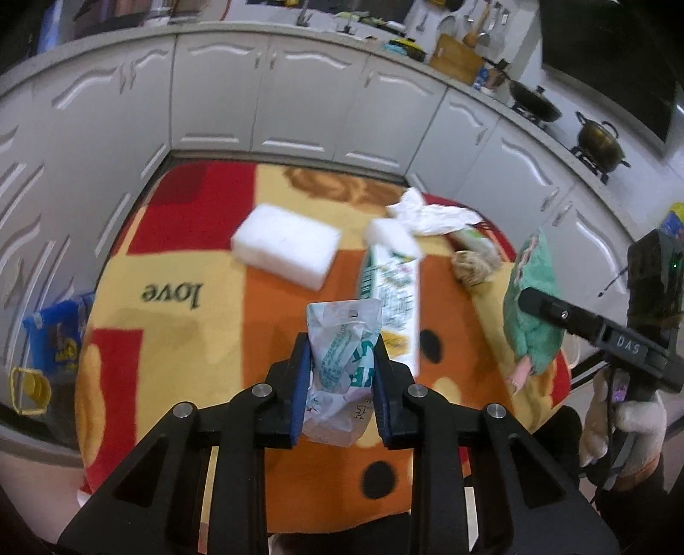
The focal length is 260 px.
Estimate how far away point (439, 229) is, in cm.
32.0
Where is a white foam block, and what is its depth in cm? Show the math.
Position in the image: (295, 247)
Edge pixels: (239, 225), (332, 262)
Apparent size = sqrt((332 - 239)^2 + (262 - 225)^2) = 100 px
True size ≈ 8.7 cm
Distance = focal length * true size / apparent size = 260 * 8.7 / 100 = 22.6 cm
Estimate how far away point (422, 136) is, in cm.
126.5
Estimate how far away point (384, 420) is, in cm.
7.4
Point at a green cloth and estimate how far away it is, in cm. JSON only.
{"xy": [530, 336], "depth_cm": 15.5}
